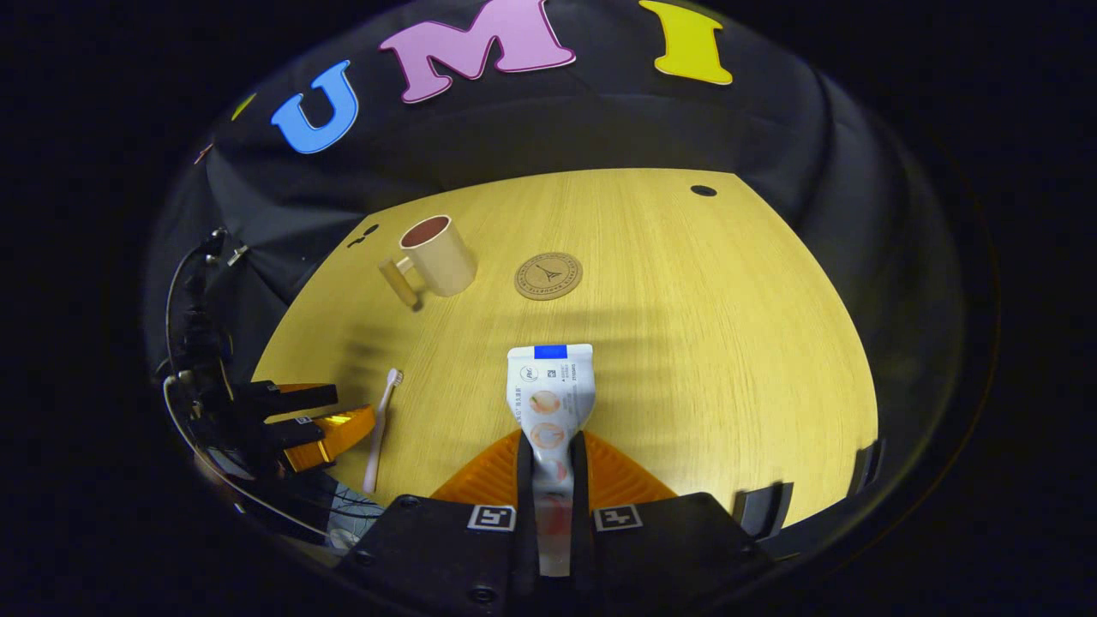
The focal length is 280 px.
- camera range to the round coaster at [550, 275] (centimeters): 34.9
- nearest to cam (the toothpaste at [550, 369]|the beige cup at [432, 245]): toothpaste
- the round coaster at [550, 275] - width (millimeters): 88
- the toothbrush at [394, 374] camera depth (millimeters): 278
